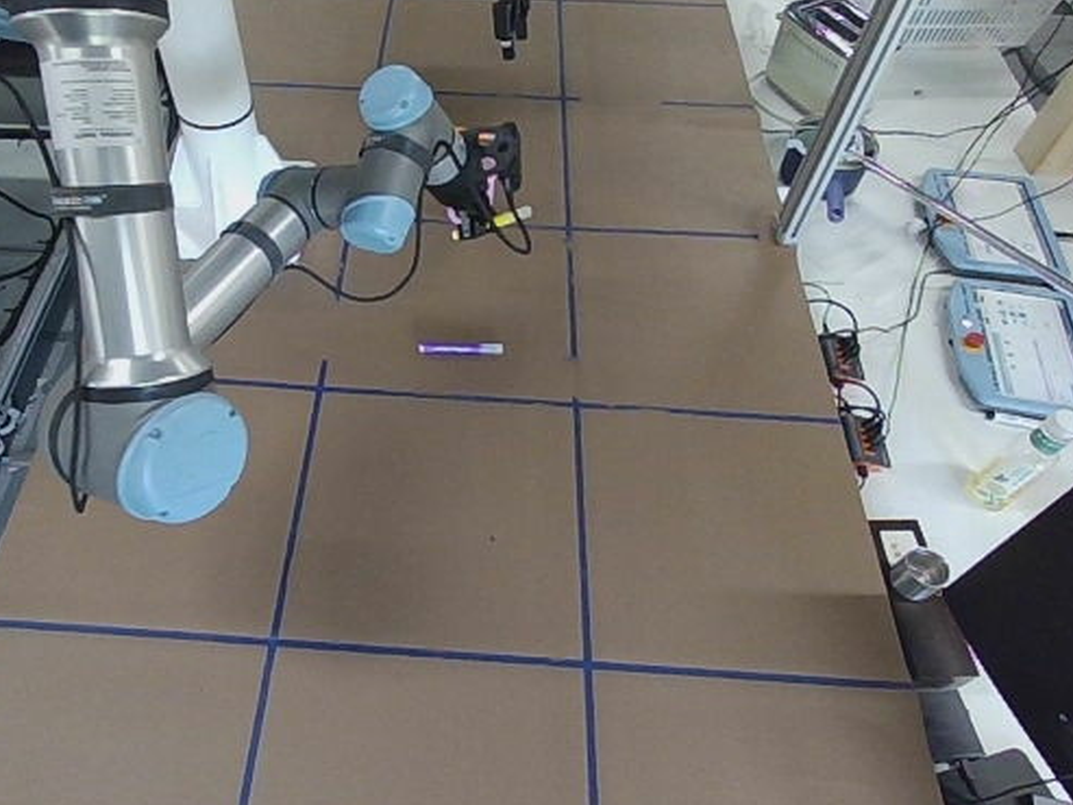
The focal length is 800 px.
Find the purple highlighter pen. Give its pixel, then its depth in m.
(429, 347), 1.297 m
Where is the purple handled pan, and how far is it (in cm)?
(847, 181), 161.5 cm
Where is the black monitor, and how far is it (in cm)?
(1045, 608), 85.2 cm
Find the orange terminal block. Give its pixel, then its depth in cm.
(862, 429), 128.8 cm
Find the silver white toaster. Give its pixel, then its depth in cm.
(815, 38), 175.0 cm
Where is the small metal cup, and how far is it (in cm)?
(919, 575), 108.9 cm
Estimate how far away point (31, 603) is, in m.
1.05
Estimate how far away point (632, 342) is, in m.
1.31
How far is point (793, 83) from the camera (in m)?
1.82
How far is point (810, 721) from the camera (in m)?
0.97
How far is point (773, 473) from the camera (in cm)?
116.9
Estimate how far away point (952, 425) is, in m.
1.35
